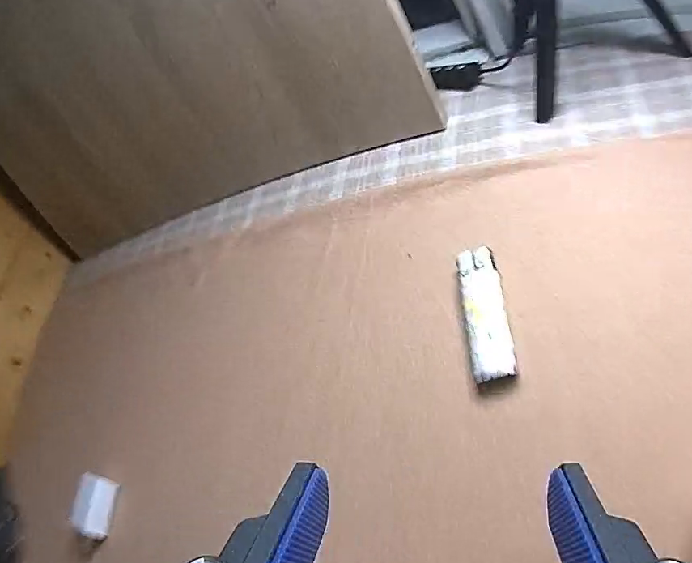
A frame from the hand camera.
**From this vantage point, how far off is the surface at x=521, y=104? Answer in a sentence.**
The surface at x=521, y=104 has a depth from the camera of 34.6 centimetres.

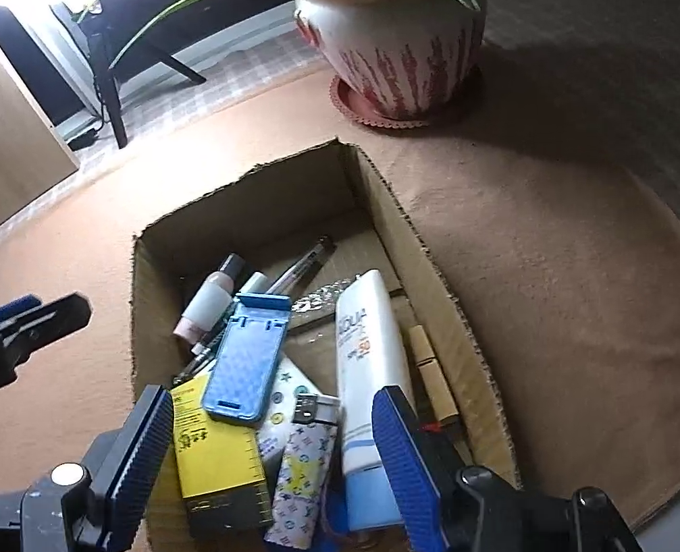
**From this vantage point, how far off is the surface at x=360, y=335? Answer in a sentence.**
The surface at x=360, y=335 has a depth from the camera of 21.8 centimetres.

